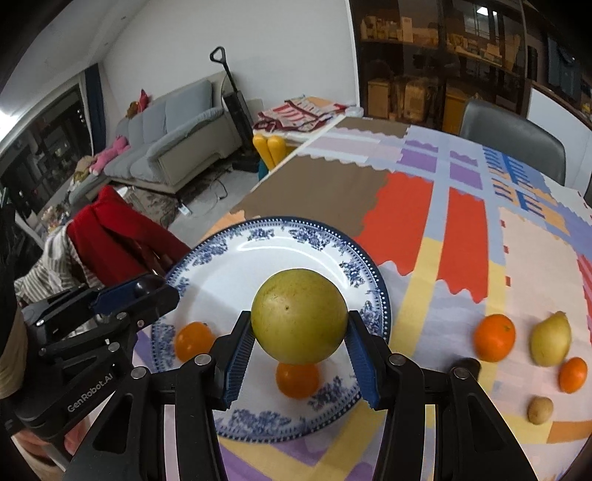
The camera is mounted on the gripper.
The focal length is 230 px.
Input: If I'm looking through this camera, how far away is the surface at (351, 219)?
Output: About 10.1 in.
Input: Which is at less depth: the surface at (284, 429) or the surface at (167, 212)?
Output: The surface at (284, 429).
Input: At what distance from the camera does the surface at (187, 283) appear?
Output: About 8.5 in.
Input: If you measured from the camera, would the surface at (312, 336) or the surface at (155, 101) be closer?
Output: The surface at (312, 336).
